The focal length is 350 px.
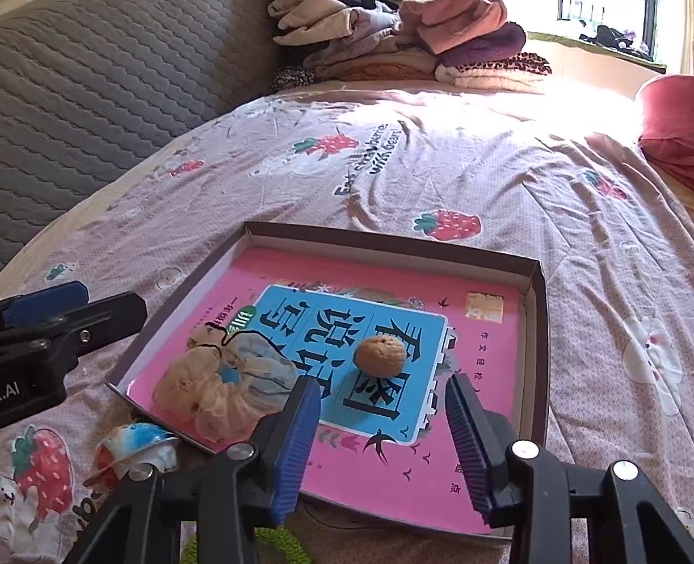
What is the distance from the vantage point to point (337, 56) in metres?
1.062

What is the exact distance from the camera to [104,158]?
0.655m

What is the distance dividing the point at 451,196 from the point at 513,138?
23.9cm

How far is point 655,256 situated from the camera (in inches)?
11.18

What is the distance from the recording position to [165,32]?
71.2cm

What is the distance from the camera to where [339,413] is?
21.9 centimetres

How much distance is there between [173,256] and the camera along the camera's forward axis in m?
0.385

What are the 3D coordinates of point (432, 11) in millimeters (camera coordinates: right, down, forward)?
(241, -871, 841)

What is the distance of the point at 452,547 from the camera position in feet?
0.475

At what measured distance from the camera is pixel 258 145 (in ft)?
1.999

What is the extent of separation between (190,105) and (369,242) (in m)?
0.886

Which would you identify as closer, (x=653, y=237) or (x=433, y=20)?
(x=653, y=237)

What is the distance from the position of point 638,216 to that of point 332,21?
1.105 metres

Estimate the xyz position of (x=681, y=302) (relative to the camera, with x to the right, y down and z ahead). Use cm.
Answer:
(33.7, 1.7, 23.1)

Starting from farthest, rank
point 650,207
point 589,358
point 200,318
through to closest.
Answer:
1. point 650,207
2. point 200,318
3. point 589,358

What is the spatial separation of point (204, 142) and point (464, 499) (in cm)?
77.1

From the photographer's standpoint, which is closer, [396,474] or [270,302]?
[396,474]

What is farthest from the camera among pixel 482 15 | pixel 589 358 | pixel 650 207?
pixel 482 15

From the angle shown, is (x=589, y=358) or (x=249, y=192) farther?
(x=249, y=192)

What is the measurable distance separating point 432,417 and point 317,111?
714mm

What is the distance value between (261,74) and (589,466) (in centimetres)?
138.1

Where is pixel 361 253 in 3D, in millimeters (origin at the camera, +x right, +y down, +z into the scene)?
(14, -27, 333)

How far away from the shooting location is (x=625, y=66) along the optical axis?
1.564m
